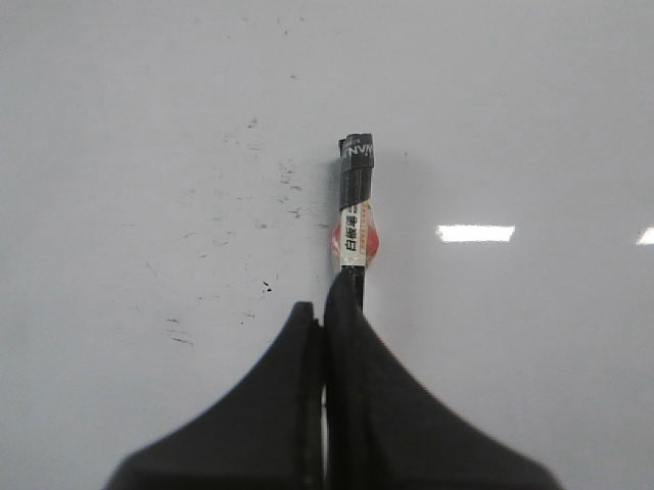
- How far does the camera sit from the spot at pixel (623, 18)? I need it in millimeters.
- Its depth is about 340mm.
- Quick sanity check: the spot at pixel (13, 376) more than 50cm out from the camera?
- Nope
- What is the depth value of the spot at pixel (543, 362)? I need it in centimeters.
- I'd estimate 32.0cm.
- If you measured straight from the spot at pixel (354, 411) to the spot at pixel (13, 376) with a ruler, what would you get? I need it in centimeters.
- Best guess: 31.8cm.
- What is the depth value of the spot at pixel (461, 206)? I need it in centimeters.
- Looks like 32.9cm.
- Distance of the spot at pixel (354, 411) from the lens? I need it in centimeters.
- It's 7.7cm away.
